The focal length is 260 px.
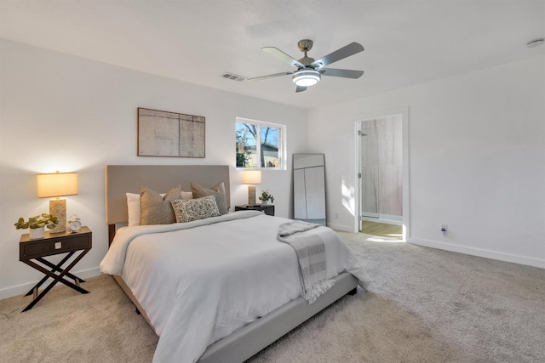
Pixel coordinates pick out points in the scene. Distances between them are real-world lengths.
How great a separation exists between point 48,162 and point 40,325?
166cm

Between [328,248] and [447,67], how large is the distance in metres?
3.07

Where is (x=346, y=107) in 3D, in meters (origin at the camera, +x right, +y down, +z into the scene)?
(1.49, -1.50, 5.18)

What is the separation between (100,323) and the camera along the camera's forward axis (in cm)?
216

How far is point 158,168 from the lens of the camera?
351 cm

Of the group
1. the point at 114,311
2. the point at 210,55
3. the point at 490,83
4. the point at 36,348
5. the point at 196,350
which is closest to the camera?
the point at 196,350

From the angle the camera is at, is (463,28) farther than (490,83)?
No

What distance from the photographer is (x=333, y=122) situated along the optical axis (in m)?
5.41

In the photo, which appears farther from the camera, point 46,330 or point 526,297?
point 526,297

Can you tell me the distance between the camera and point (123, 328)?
2.09m

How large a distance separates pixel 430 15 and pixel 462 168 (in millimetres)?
2468

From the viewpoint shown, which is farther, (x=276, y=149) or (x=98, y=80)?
(x=276, y=149)

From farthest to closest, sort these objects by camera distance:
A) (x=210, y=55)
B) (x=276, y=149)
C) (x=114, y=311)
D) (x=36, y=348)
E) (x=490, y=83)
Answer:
(x=276, y=149)
(x=490, y=83)
(x=210, y=55)
(x=114, y=311)
(x=36, y=348)

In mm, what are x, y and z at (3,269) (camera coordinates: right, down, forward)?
(-2756, 900, 2625)

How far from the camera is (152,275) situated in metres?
1.88

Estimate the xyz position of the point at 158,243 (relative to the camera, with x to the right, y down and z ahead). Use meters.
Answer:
(-0.97, 0.53, 2.18)

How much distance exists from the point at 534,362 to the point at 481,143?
2.90 meters

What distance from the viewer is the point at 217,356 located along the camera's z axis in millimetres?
1497

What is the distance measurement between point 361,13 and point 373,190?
16.6 feet

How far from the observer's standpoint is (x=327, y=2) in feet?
6.80

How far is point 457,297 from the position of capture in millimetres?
2531

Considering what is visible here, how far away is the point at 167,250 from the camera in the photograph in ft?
6.57

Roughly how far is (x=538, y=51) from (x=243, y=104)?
4009mm
